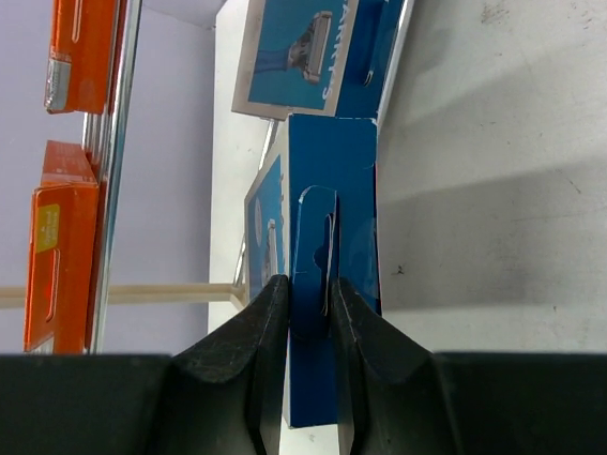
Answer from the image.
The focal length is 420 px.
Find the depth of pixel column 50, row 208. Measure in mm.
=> Around 192 millimeters.
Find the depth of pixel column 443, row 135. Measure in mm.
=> Around 272 millimeters.
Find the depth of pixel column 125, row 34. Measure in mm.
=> Around 193 millimeters.
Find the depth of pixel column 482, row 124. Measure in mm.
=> Around 247 millimeters.
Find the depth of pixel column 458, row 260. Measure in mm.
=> Around 255 millimeters.
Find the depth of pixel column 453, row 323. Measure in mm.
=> Around 255 millimeters.
